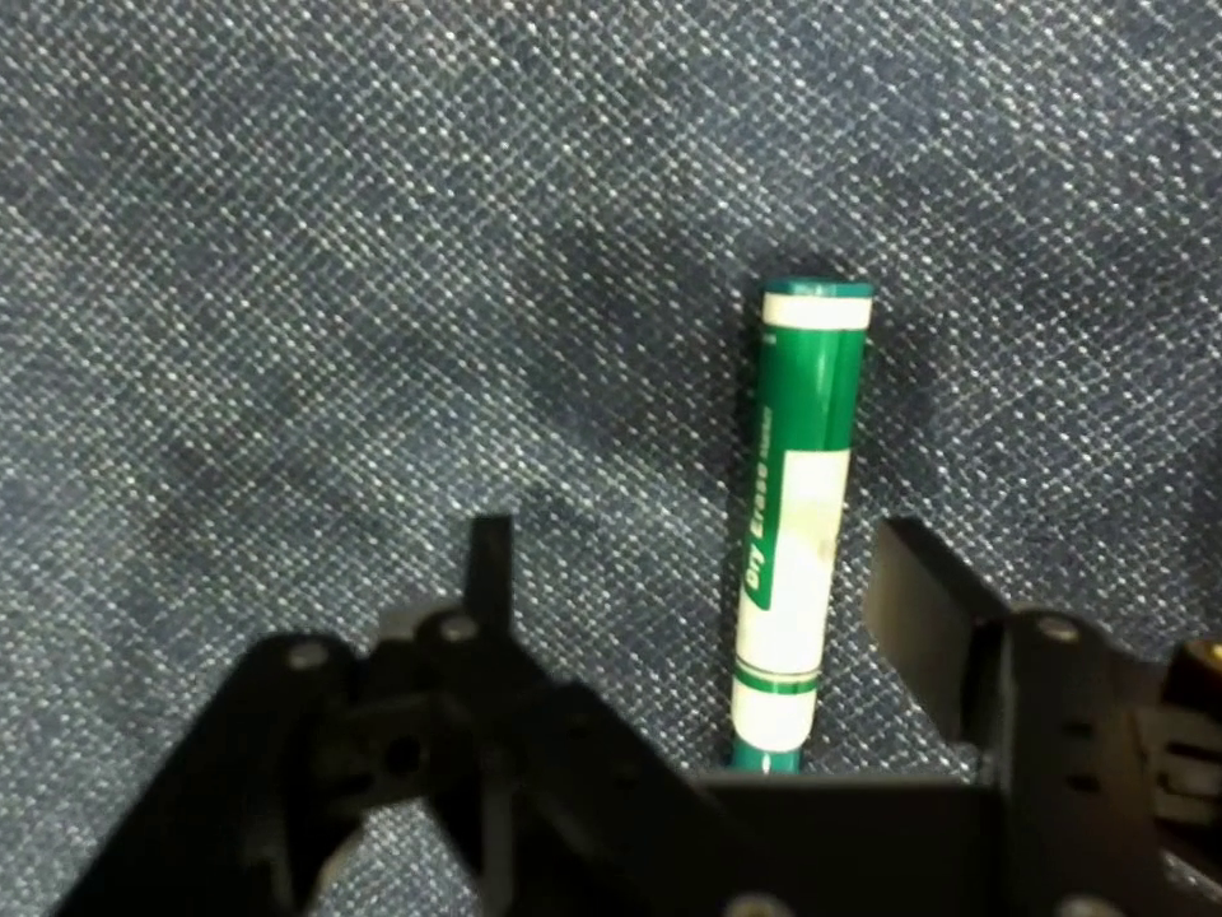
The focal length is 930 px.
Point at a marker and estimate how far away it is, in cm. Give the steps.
Location: (803, 510)
Edges: (749, 519), (839, 531)
Size in pixels = sqrt((839 - 749)^2 + (531 - 519)^2) = 91 px
Physical size ≈ 1.8 cm
Depth = focal length * physical size / size in pixels = 930 * 1.8 / 91 = 18.4 cm
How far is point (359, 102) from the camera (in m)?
0.182
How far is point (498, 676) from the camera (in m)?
0.108
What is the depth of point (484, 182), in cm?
18.5
